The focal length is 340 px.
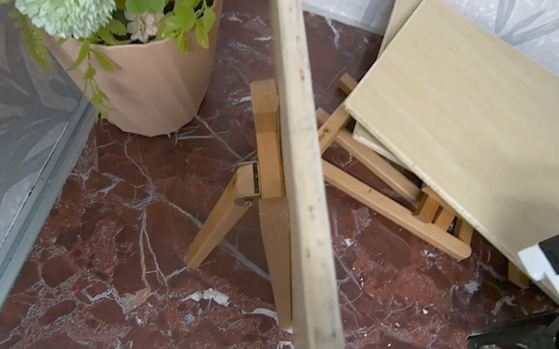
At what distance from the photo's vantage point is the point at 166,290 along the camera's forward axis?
385mm

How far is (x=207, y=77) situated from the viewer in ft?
1.401

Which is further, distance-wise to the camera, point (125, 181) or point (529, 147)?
point (529, 147)

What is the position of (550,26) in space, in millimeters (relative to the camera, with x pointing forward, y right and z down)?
(575, 431, -220)

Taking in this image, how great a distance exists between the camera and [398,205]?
1.478 ft

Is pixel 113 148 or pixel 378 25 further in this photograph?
pixel 378 25

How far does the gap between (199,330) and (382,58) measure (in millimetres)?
390

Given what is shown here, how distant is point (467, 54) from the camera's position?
53.0 centimetres

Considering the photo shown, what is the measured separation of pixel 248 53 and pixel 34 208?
0.370 metres

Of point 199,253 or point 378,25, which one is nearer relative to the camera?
point 199,253

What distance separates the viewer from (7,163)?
1.302 feet

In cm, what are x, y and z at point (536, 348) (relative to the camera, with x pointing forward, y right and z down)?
(32.2, 23.8, 15.3)

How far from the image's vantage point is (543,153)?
503 millimetres

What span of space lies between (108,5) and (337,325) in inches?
9.14

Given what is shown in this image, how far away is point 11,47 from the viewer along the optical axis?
0.362 meters

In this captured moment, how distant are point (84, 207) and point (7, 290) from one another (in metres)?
0.114

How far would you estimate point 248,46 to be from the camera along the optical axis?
54.5 cm
